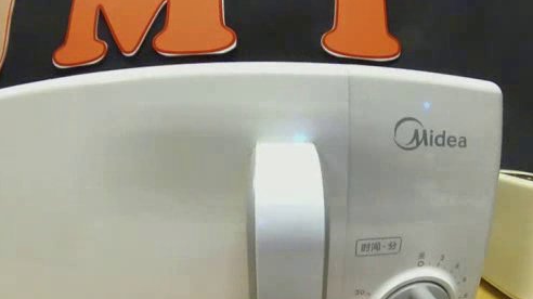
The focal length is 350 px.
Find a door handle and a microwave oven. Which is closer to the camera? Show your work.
Door handle: at (287, 262), depth ≈ 10.1 cm
Microwave oven: at (103, 241), depth ≈ 12.7 cm
Depths: 10.1 < 12.7
Closer to the camera: door handle
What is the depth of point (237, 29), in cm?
55.7
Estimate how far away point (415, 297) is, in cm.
13.1
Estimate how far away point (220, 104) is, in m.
0.12
